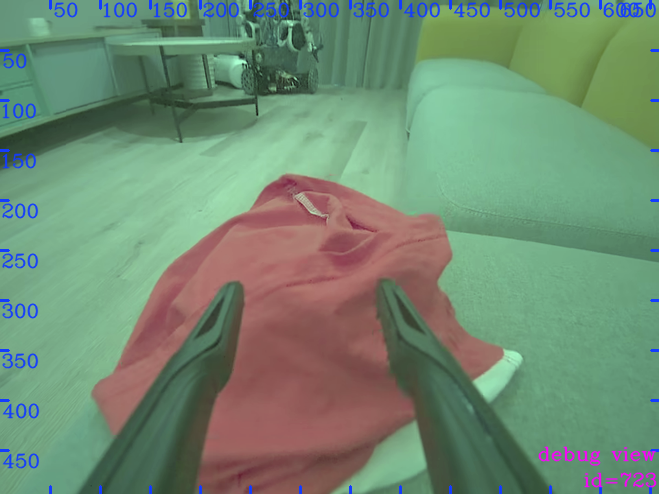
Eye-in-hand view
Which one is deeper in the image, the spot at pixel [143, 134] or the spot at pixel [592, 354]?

The spot at pixel [143, 134], I'd say.

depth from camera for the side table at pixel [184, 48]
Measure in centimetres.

Its depth is about 162.5 cm.

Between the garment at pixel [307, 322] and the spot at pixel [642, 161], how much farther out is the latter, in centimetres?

That's about 52.0 cm.

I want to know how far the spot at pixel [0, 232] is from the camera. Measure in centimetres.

The spot at pixel [0, 232] sits about 100.4 cm away.

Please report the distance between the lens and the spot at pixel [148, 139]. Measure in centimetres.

I'd estimate 183.3 cm.

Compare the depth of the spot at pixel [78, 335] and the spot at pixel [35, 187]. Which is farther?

The more distant is the spot at pixel [35, 187].

